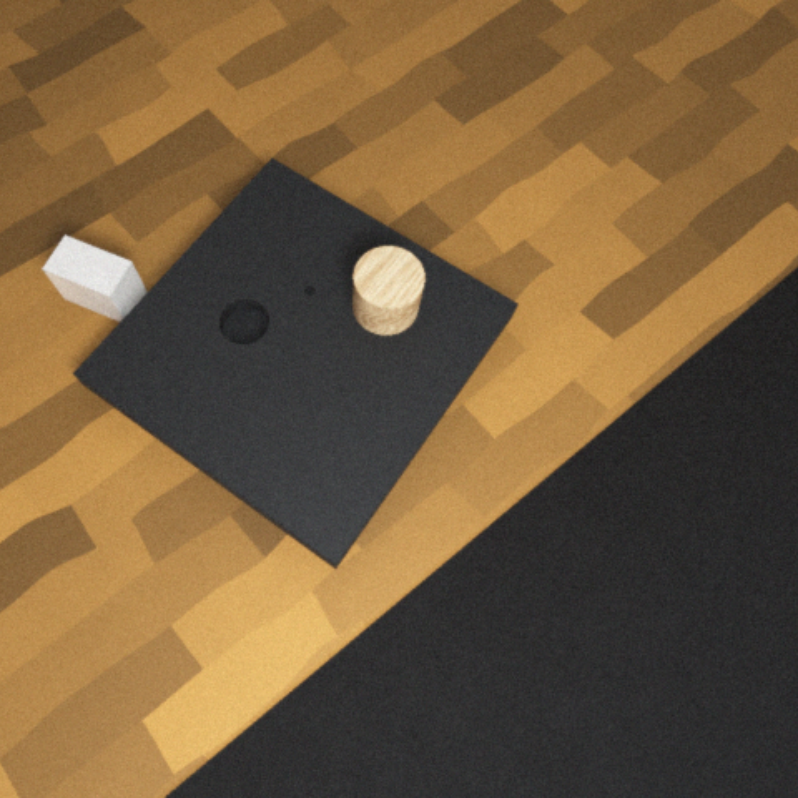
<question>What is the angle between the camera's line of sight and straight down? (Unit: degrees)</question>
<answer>About 21 degrees.</answer>
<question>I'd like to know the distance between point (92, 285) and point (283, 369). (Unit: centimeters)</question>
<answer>About 12.6 centimeters.</answer>
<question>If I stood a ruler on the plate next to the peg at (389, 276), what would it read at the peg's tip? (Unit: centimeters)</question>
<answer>About 3.5 centimeters.</answer>
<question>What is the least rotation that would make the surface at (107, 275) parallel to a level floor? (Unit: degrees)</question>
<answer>About 0 degrees.</answer>
